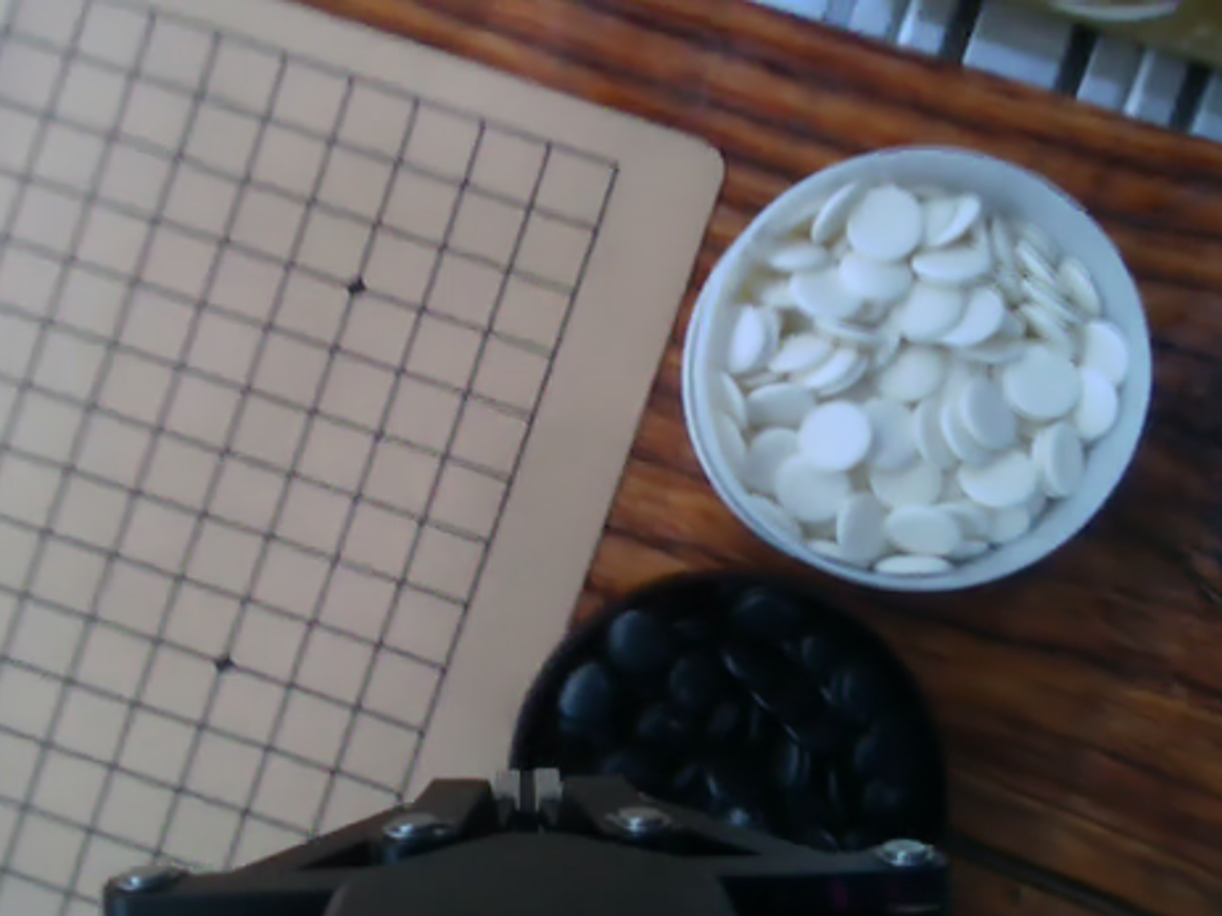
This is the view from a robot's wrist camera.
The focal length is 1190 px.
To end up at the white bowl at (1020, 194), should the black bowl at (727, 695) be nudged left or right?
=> right
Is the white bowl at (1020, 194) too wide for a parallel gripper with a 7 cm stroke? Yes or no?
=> yes
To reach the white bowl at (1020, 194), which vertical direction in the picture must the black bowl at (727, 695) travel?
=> up
